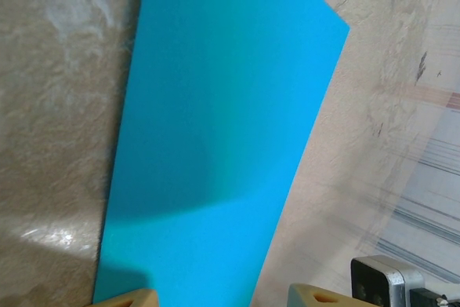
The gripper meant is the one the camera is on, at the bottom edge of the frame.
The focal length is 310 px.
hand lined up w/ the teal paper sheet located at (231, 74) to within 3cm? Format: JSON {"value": false}
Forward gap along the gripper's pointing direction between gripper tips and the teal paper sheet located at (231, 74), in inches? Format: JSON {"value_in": 0.7}
